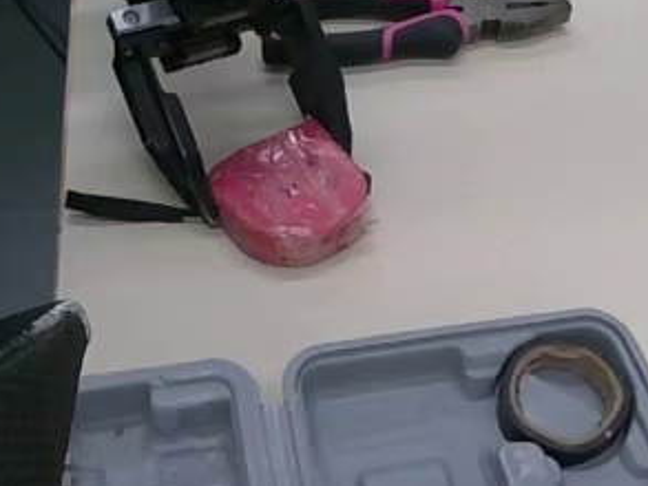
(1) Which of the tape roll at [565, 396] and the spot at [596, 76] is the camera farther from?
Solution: the spot at [596, 76]
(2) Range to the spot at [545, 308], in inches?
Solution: approximately 12.6 in
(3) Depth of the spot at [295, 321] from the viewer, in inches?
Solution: approximately 12.4 in
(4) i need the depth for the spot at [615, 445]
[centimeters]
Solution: approximately 27.0 cm
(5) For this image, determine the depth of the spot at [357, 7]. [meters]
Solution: approximately 0.431 m
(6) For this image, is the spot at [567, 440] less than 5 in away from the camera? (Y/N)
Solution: N
